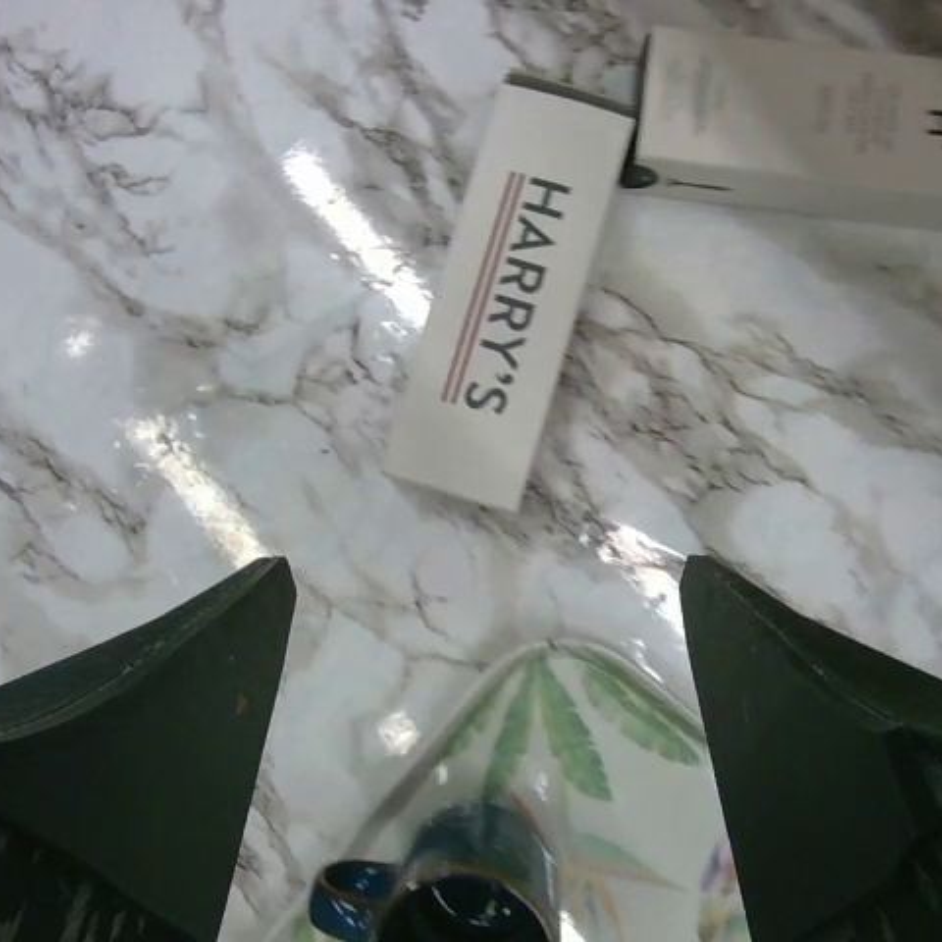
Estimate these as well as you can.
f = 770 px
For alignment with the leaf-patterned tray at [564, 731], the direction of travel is right.
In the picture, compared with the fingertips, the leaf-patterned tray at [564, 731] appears lower.
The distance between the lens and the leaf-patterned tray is 32.5 cm.
